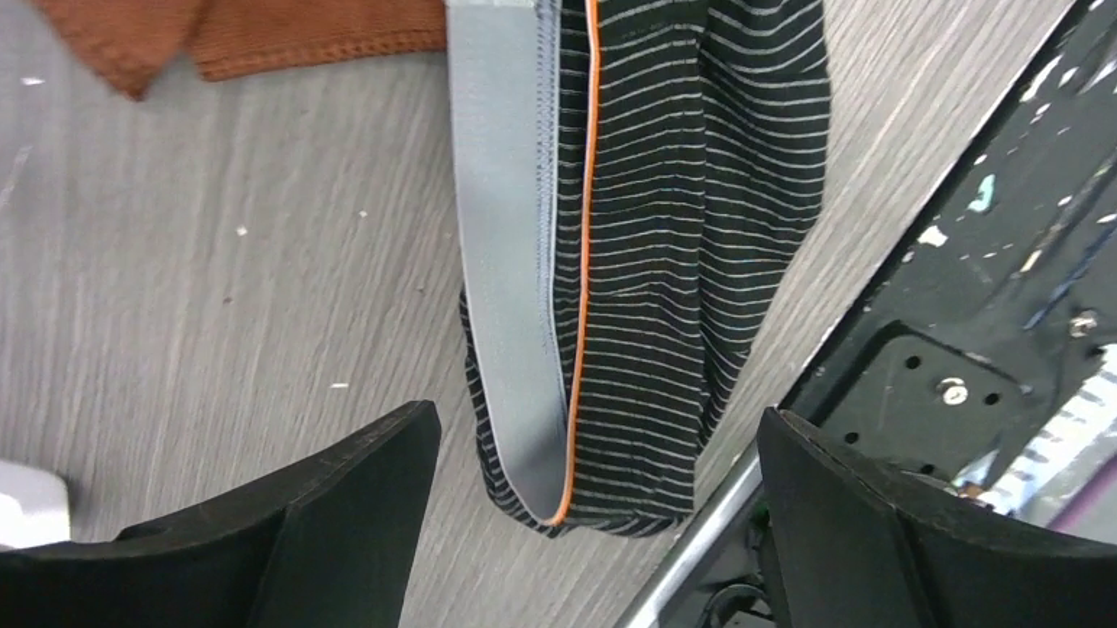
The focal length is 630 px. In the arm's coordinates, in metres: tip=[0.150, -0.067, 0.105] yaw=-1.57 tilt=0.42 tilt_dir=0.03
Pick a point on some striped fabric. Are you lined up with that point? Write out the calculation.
Striped fabric: at (709, 77)
Where the gripper would land: (599, 301)
Offset right in the picture ≈ 0.033 m
Offset up in the picture ≈ 0.072 m
Picture right, in the arm's axes = (cos(yaw), sin(yaw)) = (cos(-1.57), sin(-1.57)) = (0.001, -1.000)
Picture up, in the arm's axes = (-sin(yaw), cos(yaw)) = (1.000, 0.001)
Move = offset right · picture right + offset up · picture up = 0.033 · (0.001, -1.000) + 0.072 · (1.000, 0.001) = (0.072, -0.033) m
New position = tip + move = (0.150, -0.067) + (0.072, -0.033) = (0.222, -0.100) m
Length of the move = √(0.072² + (-0.033)²) = 0.079 m
Lined up (within 0.02 m)? 0.079 ≥ 0.02, so no
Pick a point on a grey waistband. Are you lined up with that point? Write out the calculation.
Grey waistband: at (504, 116)
Where the gripper would land: (599, 301)
Offset right in the picture ≈ -0.026 m
Offset up in the picture ≈ 0.062 m
Picture right, in the arm's axes = (cos(yaw), sin(yaw)) = (cos(-1.57), sin(-1.57)) = (0.001, -1.000)
Picture up, in the arm's axes = (-sin(yaw), cos(yaw)) = (1.000, 0.001)
Move = offset right · picture right + offset up · picture up = -0.026 · (0.001, -1.000) + 0.062 · (1.000, 0.001) = (0.062, 0.026) m
New position = tip + move = (0.150, -0.067) + (0.062, 0.026) = (0.212, -0.041) m
Length of the move = √(0.062² + 0.026²) = 0.067 m
Lined up (within 0.02 m)? 0.067 ≥ 0.02, so no
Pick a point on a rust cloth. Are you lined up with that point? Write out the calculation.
Rust cloth: at (249, 34)
Where the gripper would land: (599, 301)
Offset right in the picture ≈ -0.101 m
Offset up in the picture ≈ 0.083 m
Picture right, in the arm's axes = (cos(yaw), sin(yaw)) = (cos(-1.57), sin(-1.57)) = (0.001, -1.000)
Picture up, in the arm's axes = (-sin(yaw), cos(yaw)) = (1.000, 0.001)
Move = offset right · picture right + offset up · picture up = -0.101 · (0.001, -1.000) + 0.083 · (1.000, 0.001) = (0.083, 0.101) m
New position = tip + move = (0.150, -0.067) + (0.083, 0.101) = (0.233, 0.034) m
Length of the move = √(0.083² + 0.101²) = 0.131 m
Lined up (within 0.02 m)? 0.131 ≥ 0.02, so no
